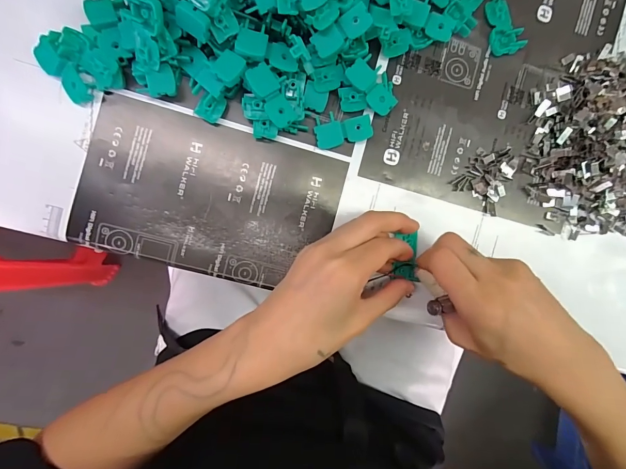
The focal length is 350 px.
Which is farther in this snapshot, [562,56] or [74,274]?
[74,274]

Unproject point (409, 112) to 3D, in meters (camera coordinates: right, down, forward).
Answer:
(0.076, -0.096, 0.266)

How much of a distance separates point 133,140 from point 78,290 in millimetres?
823

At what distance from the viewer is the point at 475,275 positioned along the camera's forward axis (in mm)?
220

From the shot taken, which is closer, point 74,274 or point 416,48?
point 416,48

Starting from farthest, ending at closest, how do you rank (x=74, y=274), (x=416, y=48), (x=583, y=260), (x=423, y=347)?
(x=74, y=274) > (x=423, y=347) > (x=583, y=260) > (x=416, y=48)

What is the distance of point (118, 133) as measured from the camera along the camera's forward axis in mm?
249

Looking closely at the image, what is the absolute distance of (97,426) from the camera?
0.814ft

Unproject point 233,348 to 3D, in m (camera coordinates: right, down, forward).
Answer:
(-0.052, 0.074, 0.230)

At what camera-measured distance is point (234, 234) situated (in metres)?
0.262

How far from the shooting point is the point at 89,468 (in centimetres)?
23.7

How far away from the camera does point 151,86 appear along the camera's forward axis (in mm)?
236

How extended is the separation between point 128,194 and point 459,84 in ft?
0.869

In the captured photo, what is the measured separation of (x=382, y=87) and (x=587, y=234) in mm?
214

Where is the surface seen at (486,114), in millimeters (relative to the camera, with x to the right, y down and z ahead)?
(140, -97, 271)

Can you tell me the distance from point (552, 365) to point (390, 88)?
0.730 feet

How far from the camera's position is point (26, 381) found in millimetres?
983

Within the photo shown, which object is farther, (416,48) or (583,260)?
(583,260)

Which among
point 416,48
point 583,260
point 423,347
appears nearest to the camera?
point 416,48

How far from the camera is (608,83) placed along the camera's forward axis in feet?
0.861

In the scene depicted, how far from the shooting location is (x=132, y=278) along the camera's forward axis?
0.946 metres

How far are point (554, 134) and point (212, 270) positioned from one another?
0.293 meters

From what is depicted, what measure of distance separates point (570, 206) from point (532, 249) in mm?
47
